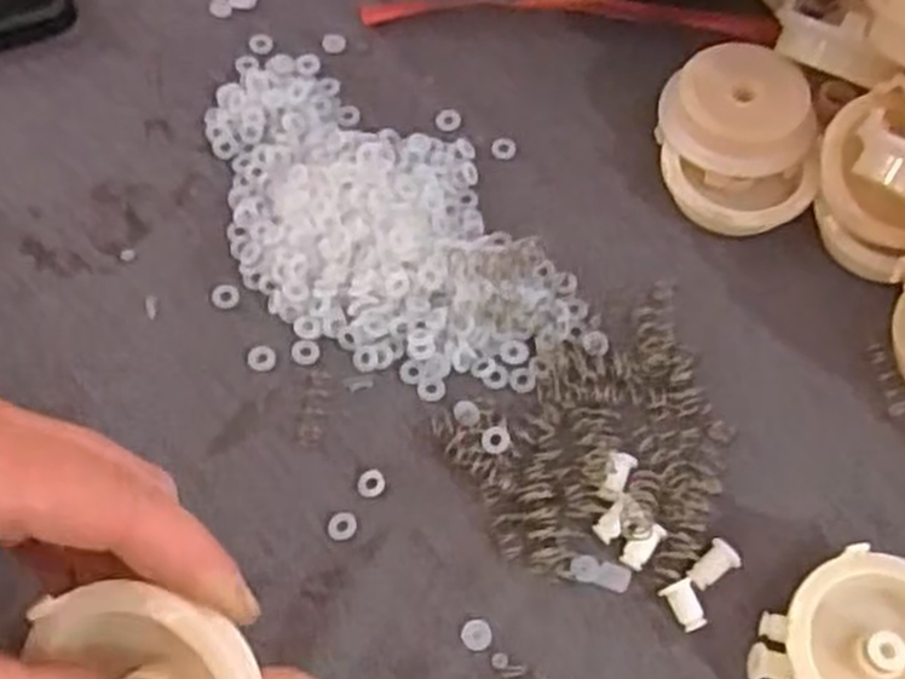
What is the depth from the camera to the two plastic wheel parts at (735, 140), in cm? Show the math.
Edges: (738, 43), (739, 238)
Physical span parallel to the image plane ≈ 7.4 cm
Apparent span = √((739 − 738)² + (238 − 43)²) = 195 px
Focal length ≈ 970 px
Depth = focal length × physical span ÷ apparent span = 970 × 7.4 ÷ 195 = 36.8 cm
